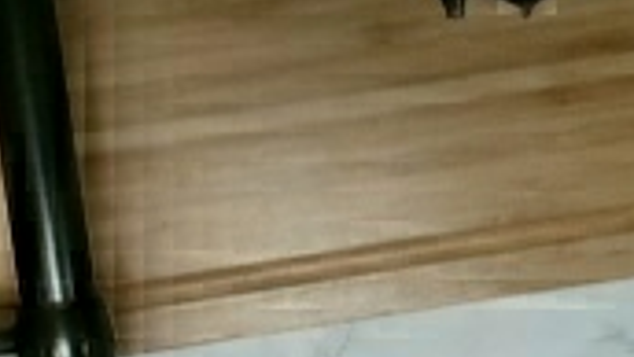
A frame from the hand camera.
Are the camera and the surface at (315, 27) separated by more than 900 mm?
no

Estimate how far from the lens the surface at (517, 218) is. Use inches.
15.2 in

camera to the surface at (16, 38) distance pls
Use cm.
31.7 cm

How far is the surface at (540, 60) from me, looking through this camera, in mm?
387 mm

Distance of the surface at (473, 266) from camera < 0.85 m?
yes

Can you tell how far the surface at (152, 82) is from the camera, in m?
0.381 m

